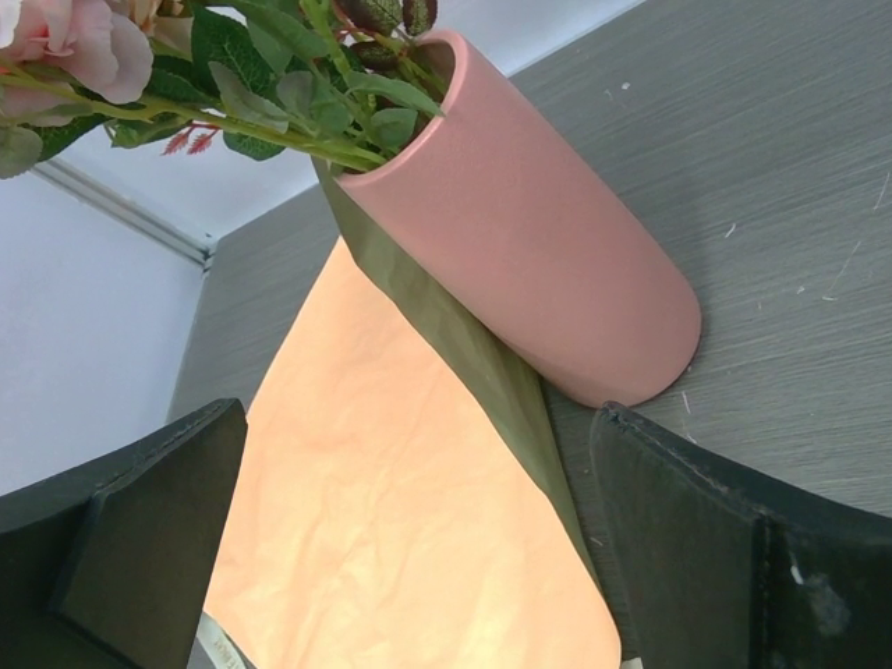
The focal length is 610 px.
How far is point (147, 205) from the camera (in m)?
0.996
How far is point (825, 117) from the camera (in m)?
0.436
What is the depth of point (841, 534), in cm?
6.6
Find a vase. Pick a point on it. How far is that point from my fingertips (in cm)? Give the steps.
Where the fingertips would meet: at (412, 415), depth ≈ 14.9 cm
Vase: at (487, 201), depth ≈ 27.8 cm
Forward = object depth − fingertip depth = 27.8 − 14.9 = 12.9 cm
Right of the fingertips ≈ 3.2 cm
Down from the fingertips ≈ -8.3 cm
Straight-line distance = √(forward² + right² + down²) = √(12.9² + 3.2² + (-8.3)²) = 15.7 cm
